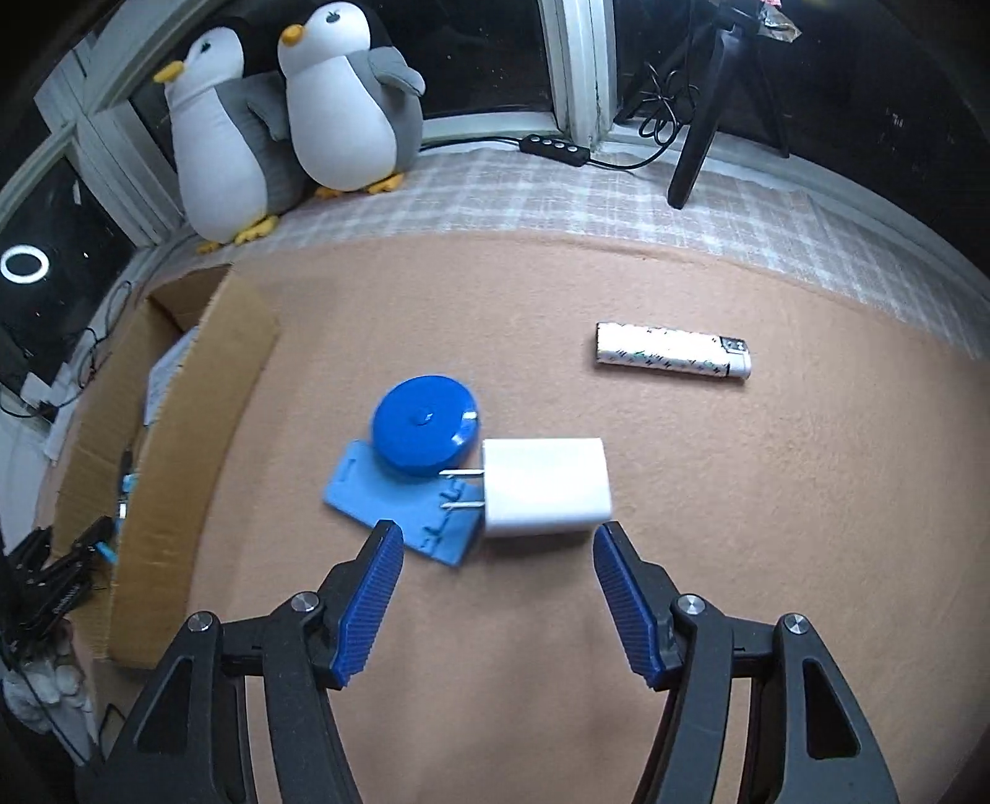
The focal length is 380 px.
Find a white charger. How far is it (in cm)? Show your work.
Pixel: (541, 484)
Edge pixels: (523, 439), (528, 534)
Size in the image = √((528 − 523)² + (534 − 439)²) = 95 px
Real size ≈ 3.5 cm
Depth = focal length × real size / size in the image = 380 × 3.5 / 95 = 14.0 cm
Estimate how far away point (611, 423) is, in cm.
16.8
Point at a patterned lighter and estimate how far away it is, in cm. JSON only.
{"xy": [624, 344], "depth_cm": 17.2}
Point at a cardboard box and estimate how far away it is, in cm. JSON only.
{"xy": [224, 339], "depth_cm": 17.9}
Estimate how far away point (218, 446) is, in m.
0.19
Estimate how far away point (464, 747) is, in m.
0.12
